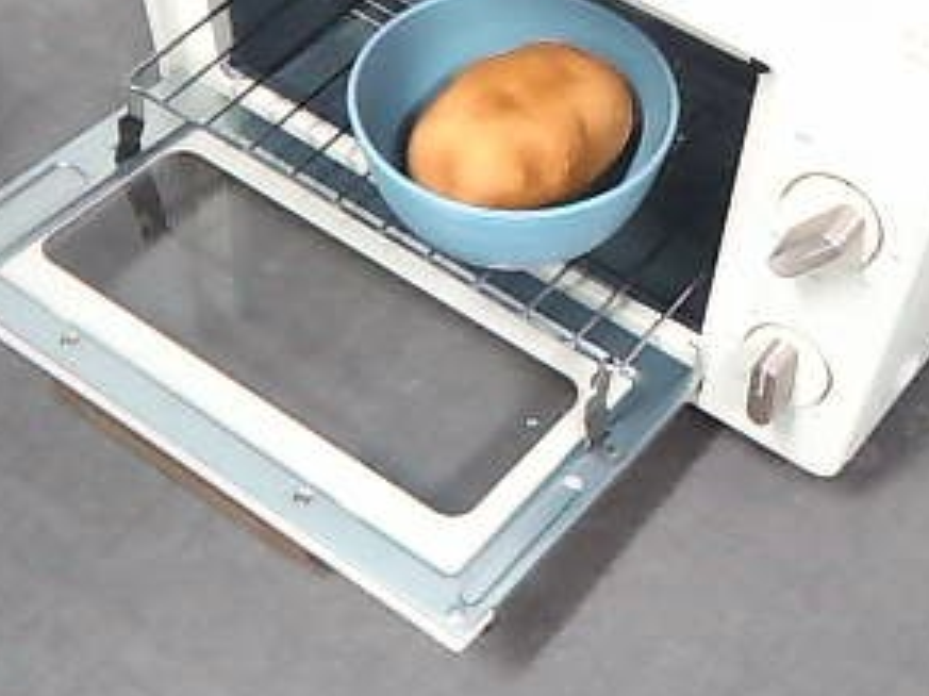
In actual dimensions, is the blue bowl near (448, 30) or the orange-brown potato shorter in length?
The orange-brown potato
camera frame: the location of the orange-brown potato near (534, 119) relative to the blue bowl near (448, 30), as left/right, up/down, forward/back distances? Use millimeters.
Right 32 mm, down 45 mm, back 41 mm
